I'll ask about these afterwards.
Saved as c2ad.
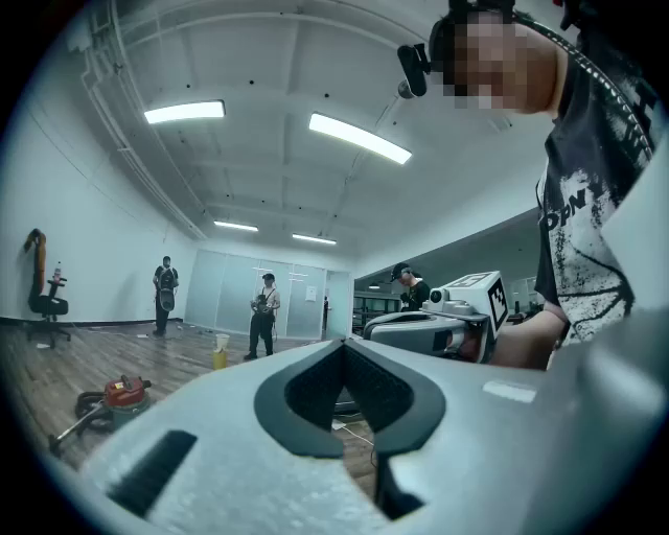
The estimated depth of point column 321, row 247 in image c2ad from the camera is 18.5 ft.
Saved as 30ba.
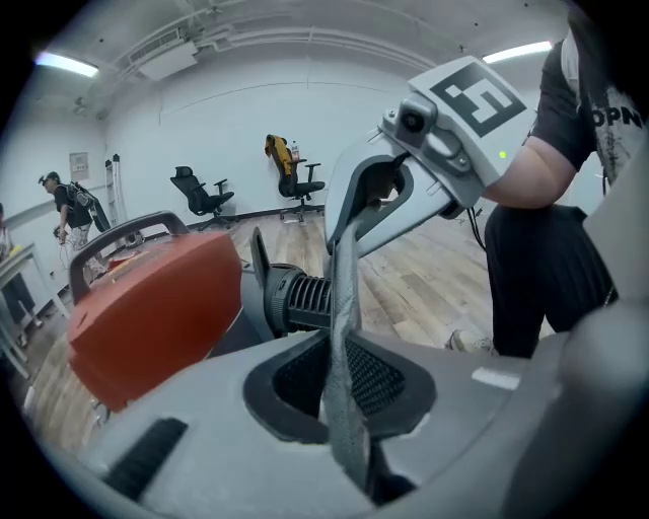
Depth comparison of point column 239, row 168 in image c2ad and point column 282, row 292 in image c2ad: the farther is point column 282, row 292 in image c2ad.
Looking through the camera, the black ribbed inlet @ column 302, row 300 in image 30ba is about 0.4 ft away.
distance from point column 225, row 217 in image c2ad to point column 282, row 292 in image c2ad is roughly 10.6 ft
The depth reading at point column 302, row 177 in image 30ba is 7.6 ft.
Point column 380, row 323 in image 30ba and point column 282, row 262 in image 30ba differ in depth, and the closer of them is point column 380, row 323 in image 30ba.
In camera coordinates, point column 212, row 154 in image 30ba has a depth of 6.1 ft.
